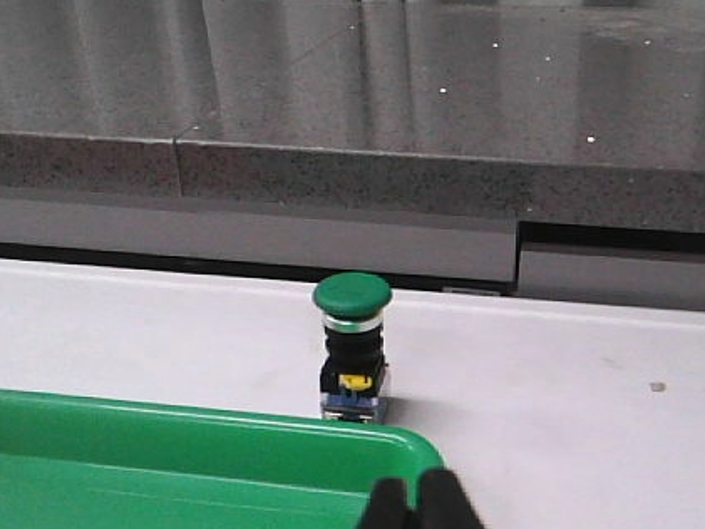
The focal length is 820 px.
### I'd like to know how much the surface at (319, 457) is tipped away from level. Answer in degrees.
approximately 66°

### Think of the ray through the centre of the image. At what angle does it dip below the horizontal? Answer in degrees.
approximately 26°

